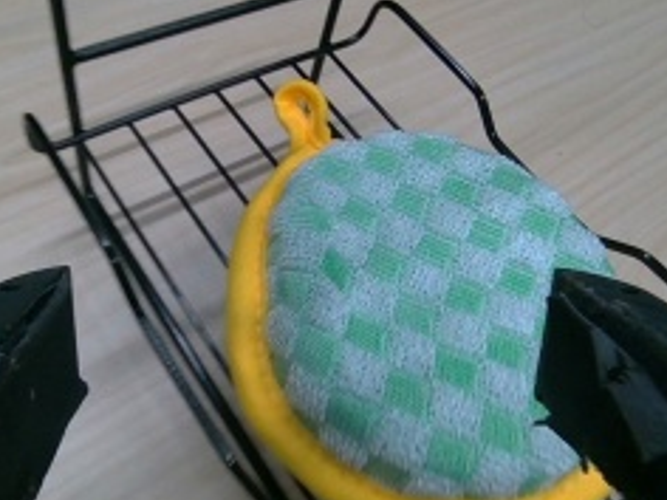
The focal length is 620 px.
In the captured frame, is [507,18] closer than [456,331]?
No

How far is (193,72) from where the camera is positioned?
27.5cm

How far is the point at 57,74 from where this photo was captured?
0.840 ft

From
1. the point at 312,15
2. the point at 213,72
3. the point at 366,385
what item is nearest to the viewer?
the point at 366,385

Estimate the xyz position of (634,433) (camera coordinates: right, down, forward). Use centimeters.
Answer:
(3.6, 2.2, 7.7)

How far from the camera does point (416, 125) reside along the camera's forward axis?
0.29 m

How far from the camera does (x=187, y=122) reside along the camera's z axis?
25.2 centimetres

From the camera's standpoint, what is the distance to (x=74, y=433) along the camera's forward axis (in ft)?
0.60

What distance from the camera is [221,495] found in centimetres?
18.4

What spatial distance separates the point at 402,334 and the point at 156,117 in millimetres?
157

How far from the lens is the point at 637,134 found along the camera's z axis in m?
0.32

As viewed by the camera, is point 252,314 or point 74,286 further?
point 74,286

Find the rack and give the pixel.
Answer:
(139, 272)

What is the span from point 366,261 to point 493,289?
0.04 metres

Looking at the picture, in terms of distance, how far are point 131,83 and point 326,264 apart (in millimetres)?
155

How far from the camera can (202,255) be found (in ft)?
0.74

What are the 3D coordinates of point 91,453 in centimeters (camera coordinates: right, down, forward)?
(-7.5, 6.3, 18.1)

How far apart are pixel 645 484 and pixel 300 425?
0.09m

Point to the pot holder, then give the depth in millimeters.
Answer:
(408, 314), 158 millimeters
